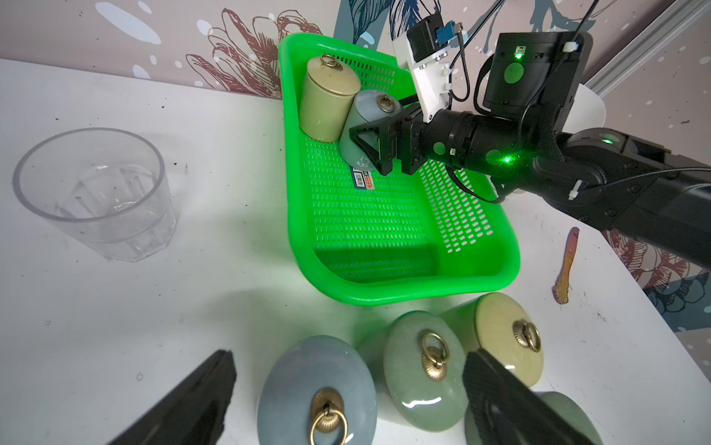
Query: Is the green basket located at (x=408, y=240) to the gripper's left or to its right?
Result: Right, no doubt.
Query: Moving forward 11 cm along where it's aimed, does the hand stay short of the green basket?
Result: Yes.
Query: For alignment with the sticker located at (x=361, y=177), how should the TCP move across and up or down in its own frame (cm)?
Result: Move 1.7 cm right and 3.6 cm down.
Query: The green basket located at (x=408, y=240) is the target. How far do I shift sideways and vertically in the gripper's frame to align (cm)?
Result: Move 8.4 cm right and 10.3 cm down.
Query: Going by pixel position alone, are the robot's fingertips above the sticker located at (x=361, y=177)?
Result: No.
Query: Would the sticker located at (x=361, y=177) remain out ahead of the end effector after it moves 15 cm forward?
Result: Yes.
